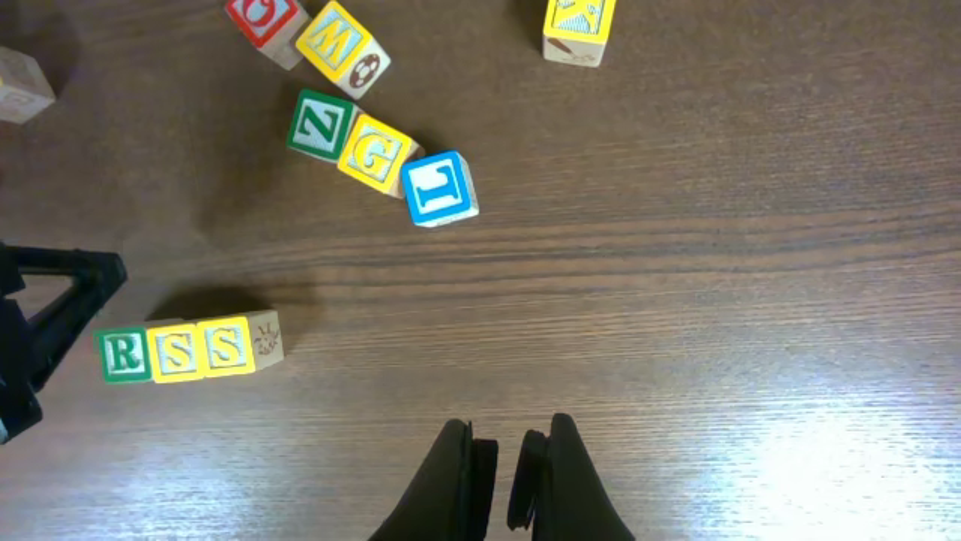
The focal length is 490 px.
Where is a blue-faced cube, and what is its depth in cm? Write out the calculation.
Location: (439, 182)
Edge pixels: (430, 156), (449, 222)
Apparent size = sqrt((449 - 430)^2 + (222 - 156)^2) = 69 px
Physical size ≈ 3.4 cm
Depth = focal length * physical size / apparent size = 490 * 3.4 / 69 = 24.1 cm
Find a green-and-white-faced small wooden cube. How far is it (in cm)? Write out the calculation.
Location: (325, 114)
Edge pixels: (313, 155), (332, 97)
Apparent size = sqrt((332 - 313)^2 + (155 - 97)^2) = 61 px
Physical size ≈ 3.1 cm
Depth = focal length * physical size / apparent size = 490 * 3.1 / 61 = 24.9 cm
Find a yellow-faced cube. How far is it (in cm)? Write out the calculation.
Location: (379, 149)
Edge pixels: (367, 184), (394, 129)
Apparent size = sqrt((394 - 367)^2 + (184 - 129)^2) = 61 px
Physical size ≈ 3.0 cm
Depth = focal length * physical size / apparent size = 490 * 3.0 / 61 = 24.1 cm
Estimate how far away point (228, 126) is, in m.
0.28
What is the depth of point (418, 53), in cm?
26.8
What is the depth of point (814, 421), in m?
0.25
